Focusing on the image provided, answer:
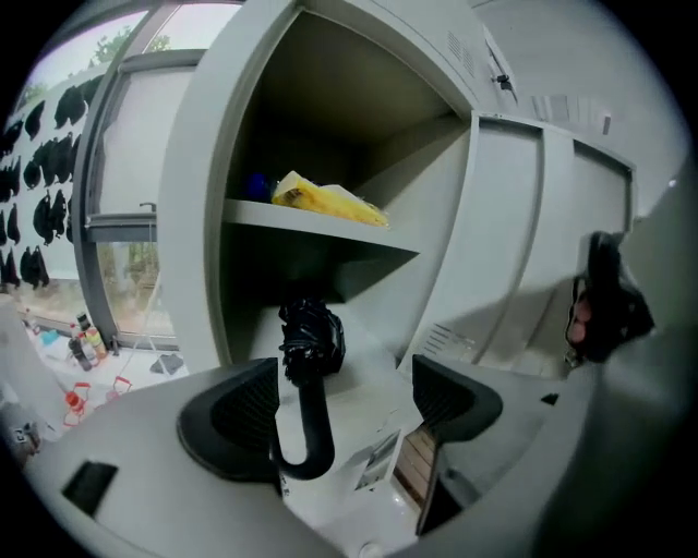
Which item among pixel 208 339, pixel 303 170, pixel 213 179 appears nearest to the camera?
pixel 213 179

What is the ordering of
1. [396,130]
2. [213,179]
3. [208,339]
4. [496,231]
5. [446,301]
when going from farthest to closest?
[396,130] > [446,301] > [496,231] > [208,339] > [213,179]

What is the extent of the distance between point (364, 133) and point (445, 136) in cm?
20.9

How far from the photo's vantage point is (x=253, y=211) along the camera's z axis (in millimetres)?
130

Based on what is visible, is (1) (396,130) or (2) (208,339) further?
(1) (396,130)

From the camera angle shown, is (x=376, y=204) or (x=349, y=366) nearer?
(x=349, y=366)

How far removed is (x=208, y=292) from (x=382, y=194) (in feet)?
1.14

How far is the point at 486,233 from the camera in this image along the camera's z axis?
172 millimetres

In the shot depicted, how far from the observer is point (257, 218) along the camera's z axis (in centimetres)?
13.3

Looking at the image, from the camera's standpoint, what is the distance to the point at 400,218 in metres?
0.29

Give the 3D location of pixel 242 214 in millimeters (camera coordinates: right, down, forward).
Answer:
(-94, -57, 126)

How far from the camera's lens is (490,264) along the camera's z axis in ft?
0.56

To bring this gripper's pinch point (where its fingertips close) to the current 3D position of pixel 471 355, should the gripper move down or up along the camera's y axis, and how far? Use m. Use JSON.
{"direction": "down", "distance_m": 0.051}

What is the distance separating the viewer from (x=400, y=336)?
283mm

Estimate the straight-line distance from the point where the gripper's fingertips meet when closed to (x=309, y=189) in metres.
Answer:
0.17

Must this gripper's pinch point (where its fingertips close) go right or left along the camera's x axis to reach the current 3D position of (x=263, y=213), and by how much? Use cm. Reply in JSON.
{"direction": "left", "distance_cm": 8.6}

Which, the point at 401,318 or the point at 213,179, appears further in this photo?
the point at 401,318

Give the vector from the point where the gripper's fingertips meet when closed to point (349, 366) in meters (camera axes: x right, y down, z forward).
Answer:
(-0.007, 0.094, 0.143)

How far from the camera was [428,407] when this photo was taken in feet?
0.21

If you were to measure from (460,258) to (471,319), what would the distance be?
0.08 meters

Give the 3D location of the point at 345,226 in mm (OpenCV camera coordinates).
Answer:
(-4, -58, 179)

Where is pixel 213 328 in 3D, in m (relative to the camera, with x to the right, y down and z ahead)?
(-0.111, 0.041, 0.109)

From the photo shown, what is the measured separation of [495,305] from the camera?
162 millimetres

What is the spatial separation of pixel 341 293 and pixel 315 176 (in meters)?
0.35

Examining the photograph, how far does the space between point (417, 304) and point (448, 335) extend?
0.07 meters

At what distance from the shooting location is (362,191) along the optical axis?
15.55 inches

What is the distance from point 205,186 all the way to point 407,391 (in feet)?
1.07
